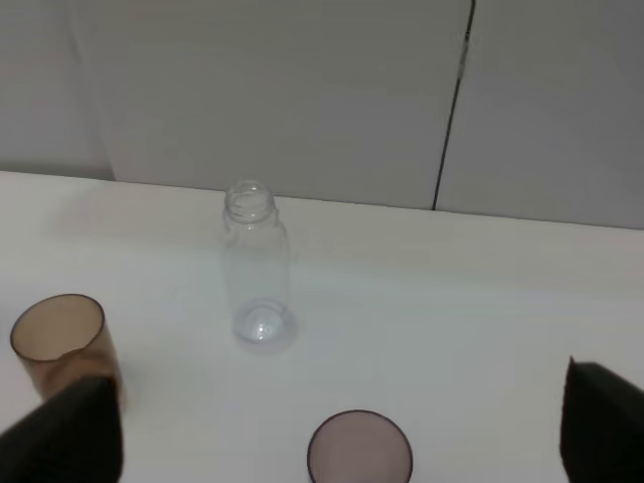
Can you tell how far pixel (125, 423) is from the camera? ~20 in
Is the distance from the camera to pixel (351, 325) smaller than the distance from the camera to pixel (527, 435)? no
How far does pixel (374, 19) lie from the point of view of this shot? ~23 in
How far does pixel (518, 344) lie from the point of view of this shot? ~23 in
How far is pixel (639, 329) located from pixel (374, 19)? ~15 in
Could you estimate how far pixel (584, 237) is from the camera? ~27 in
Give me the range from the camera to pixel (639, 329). ~23 in
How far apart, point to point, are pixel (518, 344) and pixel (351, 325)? ~6 in
